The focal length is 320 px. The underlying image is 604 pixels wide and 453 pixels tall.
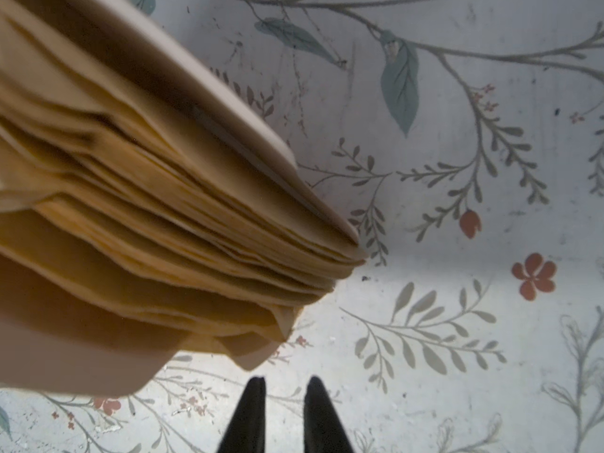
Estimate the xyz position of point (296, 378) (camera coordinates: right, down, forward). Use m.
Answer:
(-0.003, 0.066, 0.151)

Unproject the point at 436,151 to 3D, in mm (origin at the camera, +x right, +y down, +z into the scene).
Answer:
(55, -29, 133)

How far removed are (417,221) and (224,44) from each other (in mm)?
112

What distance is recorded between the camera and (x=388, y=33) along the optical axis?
0.429ft

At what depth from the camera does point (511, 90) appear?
0.128 meters

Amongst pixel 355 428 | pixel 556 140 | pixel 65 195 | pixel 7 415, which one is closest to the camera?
pixel 65 195

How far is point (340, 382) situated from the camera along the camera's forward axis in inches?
5.84

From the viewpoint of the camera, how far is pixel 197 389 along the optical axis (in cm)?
15.8

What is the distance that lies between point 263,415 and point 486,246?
0.349ft

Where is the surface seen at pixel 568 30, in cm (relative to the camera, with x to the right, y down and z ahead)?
(10.1, -7.0, 12.3)

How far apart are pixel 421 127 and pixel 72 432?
22.9 centimetres

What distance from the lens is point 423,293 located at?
140 millimetres

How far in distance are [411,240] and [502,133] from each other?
0.053 metres

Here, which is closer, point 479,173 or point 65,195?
point 65,195

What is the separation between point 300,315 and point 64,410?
0.142 metres

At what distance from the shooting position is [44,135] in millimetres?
47

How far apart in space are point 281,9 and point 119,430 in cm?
21.1

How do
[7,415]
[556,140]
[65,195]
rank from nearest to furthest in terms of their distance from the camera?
[65,195], [556,140], [7,415]

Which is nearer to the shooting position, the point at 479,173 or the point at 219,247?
the point at 219,247

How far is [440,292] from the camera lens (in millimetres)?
139

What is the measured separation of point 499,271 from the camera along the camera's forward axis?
0.443 feet

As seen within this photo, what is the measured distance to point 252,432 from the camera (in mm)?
72

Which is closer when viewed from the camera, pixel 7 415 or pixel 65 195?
pixel 65 195
